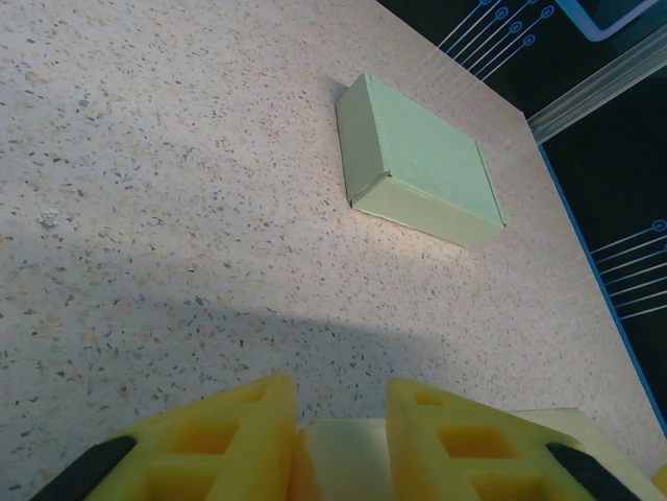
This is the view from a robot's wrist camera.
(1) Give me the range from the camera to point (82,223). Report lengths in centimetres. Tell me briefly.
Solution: In this image, the depth of point (82,223) is roughly 18.0 centimetres.
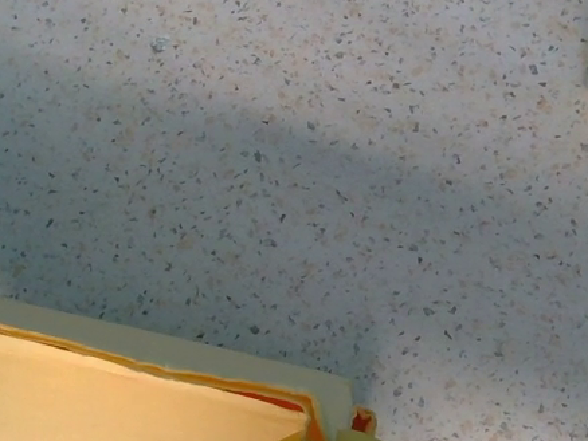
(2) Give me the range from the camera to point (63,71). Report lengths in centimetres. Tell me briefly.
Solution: In this image, the depth of point (63,71) is roughly 25.5 centimetres.
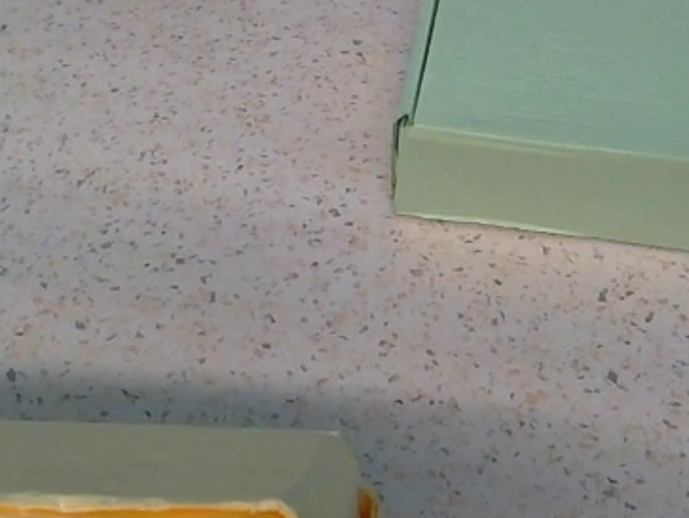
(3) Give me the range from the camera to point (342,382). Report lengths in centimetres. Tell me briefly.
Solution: In this image, the depth of point (342,382) is roughly 23.1 centimetres.
